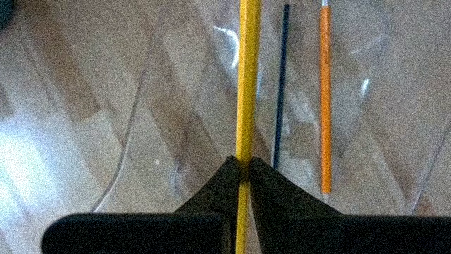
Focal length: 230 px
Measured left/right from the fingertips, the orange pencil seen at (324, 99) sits 7.6 centimetres right.
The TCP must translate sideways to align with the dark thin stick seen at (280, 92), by 3.8 centimetres right.
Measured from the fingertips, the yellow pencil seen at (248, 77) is 4.4 centimetres away.
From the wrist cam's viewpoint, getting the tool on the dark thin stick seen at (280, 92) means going up.
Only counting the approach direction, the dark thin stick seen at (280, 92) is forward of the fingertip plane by 11.2 centimetres.
